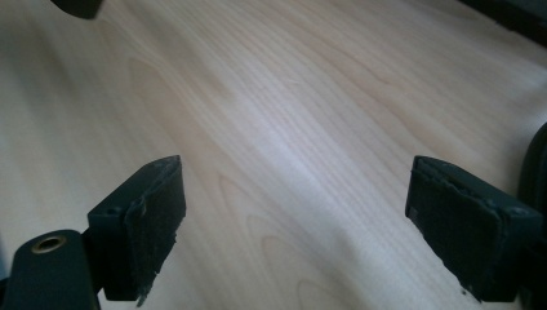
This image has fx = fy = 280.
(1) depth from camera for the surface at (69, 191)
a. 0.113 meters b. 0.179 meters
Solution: b
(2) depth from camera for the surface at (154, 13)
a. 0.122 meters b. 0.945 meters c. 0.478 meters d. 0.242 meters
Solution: d
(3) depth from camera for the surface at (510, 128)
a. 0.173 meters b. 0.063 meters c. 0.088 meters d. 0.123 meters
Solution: a
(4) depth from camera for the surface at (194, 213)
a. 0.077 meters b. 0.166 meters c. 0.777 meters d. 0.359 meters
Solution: b
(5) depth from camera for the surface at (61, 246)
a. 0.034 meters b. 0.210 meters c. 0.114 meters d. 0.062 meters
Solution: d
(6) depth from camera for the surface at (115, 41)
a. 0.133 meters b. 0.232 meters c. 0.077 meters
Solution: b
